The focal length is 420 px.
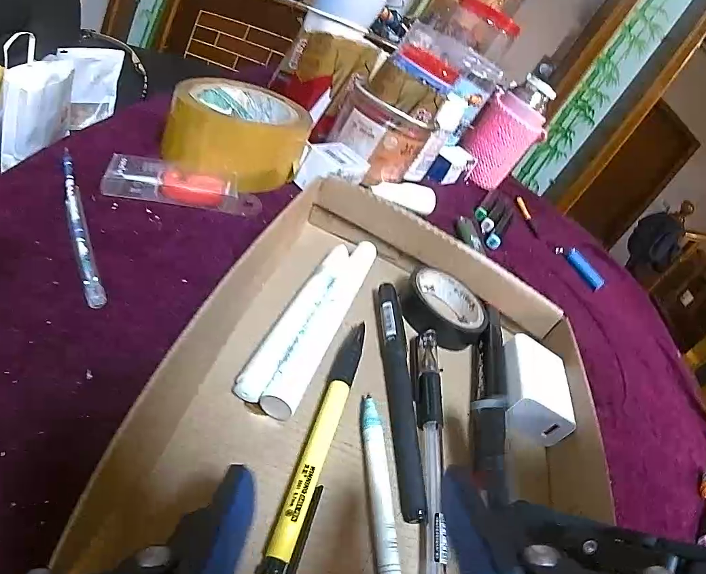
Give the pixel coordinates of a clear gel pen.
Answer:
[431,464]

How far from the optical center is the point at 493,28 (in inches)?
16.61

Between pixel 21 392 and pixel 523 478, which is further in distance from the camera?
pixel 523 478

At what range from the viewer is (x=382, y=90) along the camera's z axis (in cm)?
32.0

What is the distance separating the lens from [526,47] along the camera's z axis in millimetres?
1157

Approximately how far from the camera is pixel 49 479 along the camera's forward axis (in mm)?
103

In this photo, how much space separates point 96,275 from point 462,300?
22.1cm

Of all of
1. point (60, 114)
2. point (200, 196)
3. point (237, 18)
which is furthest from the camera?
point (237, 18)

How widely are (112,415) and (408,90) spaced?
0.306 meters

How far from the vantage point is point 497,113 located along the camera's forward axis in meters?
0.516

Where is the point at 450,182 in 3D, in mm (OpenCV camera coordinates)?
(122, -135, 512)

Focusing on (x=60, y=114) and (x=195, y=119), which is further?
(x=60, y=114)

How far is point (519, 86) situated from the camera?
500 mm

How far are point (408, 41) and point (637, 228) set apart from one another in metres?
3.396

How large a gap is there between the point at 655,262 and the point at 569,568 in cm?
348.4

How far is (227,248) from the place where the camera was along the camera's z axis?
233mm

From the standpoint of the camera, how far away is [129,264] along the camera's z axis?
190 millimetres

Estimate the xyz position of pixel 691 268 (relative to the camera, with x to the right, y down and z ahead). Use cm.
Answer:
(290.6, -32.3, 275.2)
